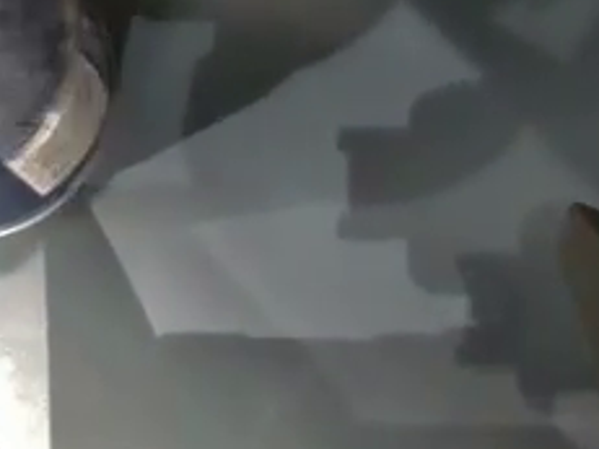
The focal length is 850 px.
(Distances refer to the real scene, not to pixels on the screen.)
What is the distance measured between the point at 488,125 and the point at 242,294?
6.7 centimetres

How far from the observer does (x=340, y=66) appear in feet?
0.671

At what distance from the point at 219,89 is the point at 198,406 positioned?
7.5 centimetres

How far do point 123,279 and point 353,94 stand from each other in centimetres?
6.9

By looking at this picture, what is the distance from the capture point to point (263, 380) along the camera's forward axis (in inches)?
7.67

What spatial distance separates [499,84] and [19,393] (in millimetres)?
129

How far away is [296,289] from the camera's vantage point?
0.199 meters

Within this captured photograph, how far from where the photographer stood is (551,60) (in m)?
0.200

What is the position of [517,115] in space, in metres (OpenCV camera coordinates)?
(0.048, -0.024, 0.200)

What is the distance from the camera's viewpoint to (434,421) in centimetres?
19.4

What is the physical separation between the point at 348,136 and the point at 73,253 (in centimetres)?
7.0

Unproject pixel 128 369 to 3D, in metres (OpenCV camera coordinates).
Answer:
(-0.039, 0.033, 0.190)

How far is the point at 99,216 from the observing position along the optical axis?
7.67 inches

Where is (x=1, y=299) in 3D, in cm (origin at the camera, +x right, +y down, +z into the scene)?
(-6.9, 1.7, 18.8)

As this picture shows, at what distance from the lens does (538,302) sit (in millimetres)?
196

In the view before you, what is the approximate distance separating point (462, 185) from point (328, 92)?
38 mm

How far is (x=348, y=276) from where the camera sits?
0.655 feet

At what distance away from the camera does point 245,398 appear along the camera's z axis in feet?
0.635
